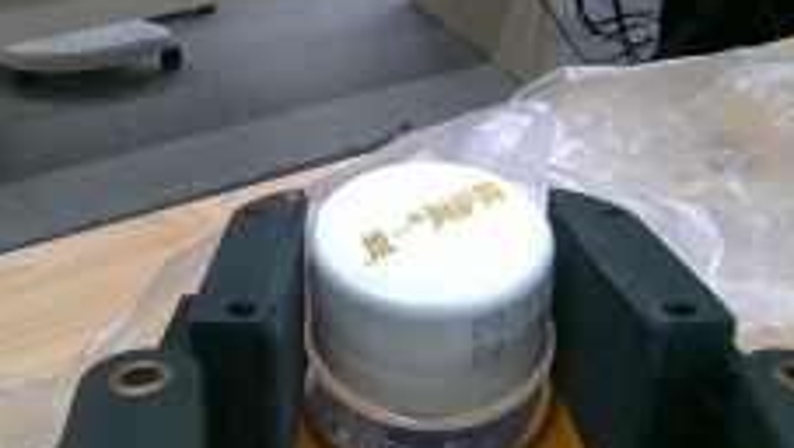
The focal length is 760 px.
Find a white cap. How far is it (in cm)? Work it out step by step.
Position in the image: (431, 236)
Endpoints: (430, 162), (430, 414)
Span in the image = 414 − 162 = 252 px
True span ≈ 2.8 cm
Distance from the camera = focal length × true span ÷ span in the image = 760 × 2.8 ÷ 252 = 8.4 cm
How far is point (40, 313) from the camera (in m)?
0.323
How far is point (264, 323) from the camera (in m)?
0.072
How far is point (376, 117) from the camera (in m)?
1.630
